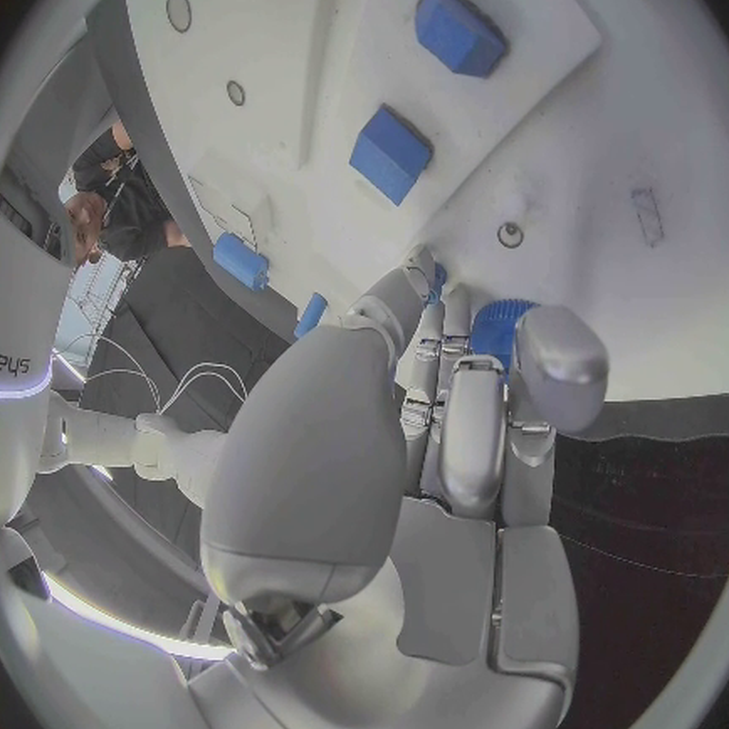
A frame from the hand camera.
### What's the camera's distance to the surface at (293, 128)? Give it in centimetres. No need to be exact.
Approximately 8 centimeters

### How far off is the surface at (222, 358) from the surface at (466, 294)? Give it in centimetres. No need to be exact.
Approximately 139 centimeters

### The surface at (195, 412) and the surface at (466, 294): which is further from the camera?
The surface at (195, 412)

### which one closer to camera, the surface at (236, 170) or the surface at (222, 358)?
The surface at (236, 170)

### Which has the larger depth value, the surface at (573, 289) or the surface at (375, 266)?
The surface at (375, 266)

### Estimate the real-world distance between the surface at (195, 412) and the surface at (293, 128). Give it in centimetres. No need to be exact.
Approximately 143 centimeters

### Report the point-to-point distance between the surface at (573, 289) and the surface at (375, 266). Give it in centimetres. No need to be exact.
Approximately 11 centimeters

